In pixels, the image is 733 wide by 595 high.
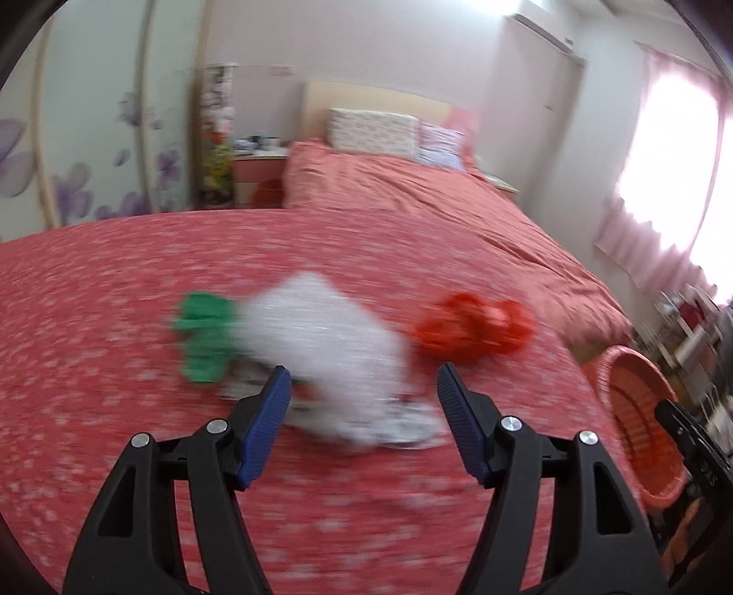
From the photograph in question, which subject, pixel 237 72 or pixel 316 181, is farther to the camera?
pixel 237 72

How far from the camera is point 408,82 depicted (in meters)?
1.781

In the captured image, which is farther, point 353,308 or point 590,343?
point 590,343

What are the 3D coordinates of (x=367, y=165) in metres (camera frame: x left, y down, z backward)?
(-0.011, -0.840, -1.638)

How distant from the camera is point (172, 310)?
0.748 ft

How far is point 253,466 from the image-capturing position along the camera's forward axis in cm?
6.6

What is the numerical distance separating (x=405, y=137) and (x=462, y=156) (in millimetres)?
581

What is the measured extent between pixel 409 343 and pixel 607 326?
107.4 cm

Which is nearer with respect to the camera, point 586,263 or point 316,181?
point 316,181

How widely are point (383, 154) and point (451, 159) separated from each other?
22.86 inches

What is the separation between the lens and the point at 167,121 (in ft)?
3.876

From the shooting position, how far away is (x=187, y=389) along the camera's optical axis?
0.573 feet

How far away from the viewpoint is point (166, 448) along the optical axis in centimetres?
6.1

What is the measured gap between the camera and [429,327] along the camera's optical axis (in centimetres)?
22.6

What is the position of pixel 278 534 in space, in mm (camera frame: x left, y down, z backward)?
(51, 137, -116)

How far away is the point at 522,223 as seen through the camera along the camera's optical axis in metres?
1.407

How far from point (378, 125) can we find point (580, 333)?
1856 millimetres

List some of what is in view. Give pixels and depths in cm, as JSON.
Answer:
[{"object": "crumpled red-orange bag", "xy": [472, 332], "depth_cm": 22.1}, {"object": "crumpled white wrapper", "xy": [330, 353], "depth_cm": 16.4}, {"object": "nightstand", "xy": [259, 172], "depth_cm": 173.7}, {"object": "bed", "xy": [412, 197], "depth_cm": 133.9}, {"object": "green scrap", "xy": [204, 337], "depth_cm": 19.3}]
